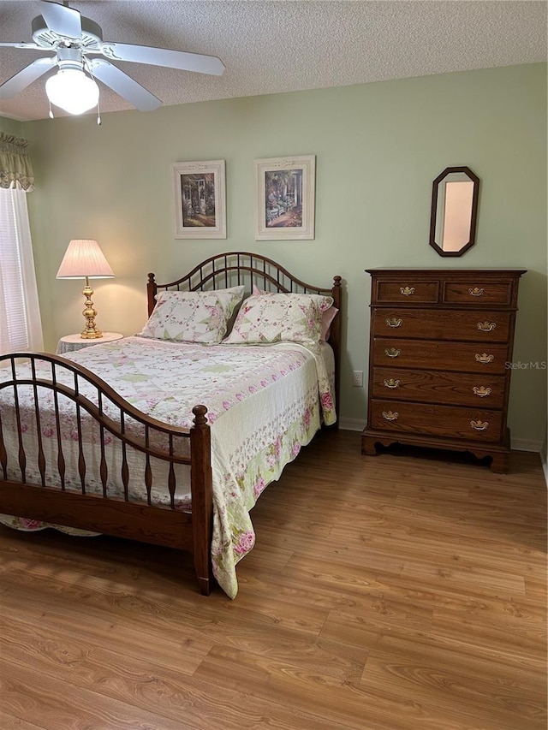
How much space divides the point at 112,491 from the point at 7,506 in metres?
0.57

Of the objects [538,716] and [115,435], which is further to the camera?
[115,435]

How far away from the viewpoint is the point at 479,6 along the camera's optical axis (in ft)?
7.90

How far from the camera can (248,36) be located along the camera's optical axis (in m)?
2.73

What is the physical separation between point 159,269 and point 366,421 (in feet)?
6.83

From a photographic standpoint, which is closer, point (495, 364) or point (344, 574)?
point (344, 574)

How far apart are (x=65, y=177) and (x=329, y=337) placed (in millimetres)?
2670

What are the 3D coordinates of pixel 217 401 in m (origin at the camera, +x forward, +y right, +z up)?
(2.22, -0.24, -0.15)

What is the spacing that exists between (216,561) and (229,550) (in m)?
0.07

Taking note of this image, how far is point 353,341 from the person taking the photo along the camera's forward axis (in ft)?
12.7

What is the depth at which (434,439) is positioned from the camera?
3322mm

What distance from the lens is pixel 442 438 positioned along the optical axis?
10.9ft

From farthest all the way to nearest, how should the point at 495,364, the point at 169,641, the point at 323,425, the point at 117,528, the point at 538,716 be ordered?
1. the point at 323,425
2. the point at 495,364
3. the point at 117,528
4. the point at 169,641
5. the point at 538,716

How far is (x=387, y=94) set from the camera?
11.5 feet

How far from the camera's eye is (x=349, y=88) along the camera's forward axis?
3.57m

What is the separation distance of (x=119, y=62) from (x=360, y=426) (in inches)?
112

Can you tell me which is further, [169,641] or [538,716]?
[169,641]

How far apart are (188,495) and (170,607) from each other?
420 mm

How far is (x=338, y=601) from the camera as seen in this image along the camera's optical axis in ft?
6.72

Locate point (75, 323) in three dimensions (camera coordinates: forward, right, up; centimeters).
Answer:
(473, -177, 37)

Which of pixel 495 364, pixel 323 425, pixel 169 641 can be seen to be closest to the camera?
pixel 169 641

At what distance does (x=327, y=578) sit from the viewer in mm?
2199

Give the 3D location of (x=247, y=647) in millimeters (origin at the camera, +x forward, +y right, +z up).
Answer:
(1806, -92, -964)
